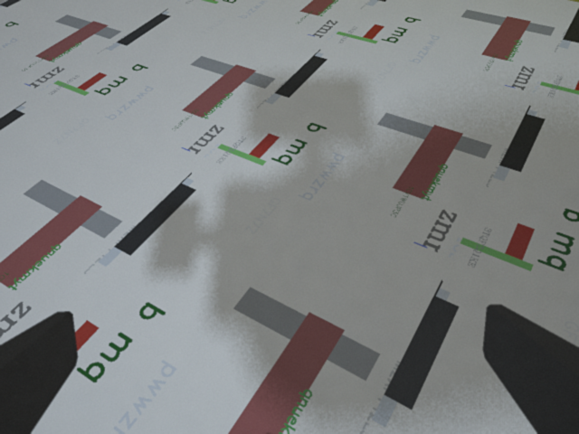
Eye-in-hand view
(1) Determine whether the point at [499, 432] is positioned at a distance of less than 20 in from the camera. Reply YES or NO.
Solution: YES
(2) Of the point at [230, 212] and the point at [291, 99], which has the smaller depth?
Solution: the point at [230, 212]
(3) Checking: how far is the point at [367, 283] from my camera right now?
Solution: 9.8 in
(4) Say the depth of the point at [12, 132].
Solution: 13.8 in
